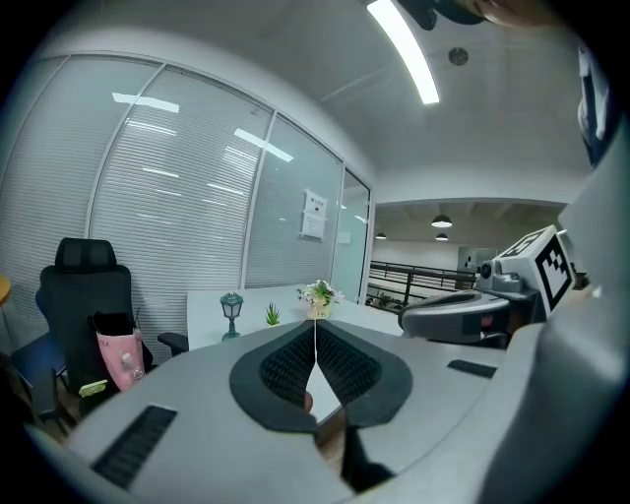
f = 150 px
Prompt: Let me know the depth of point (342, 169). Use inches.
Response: 73.4 in

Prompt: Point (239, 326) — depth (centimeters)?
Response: 54.5 cm

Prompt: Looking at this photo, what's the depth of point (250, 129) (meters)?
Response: 0.976 m

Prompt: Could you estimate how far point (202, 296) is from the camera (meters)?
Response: 0.744 m

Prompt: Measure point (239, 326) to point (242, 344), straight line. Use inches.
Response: 24.2 in

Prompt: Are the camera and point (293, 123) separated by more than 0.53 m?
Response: yes

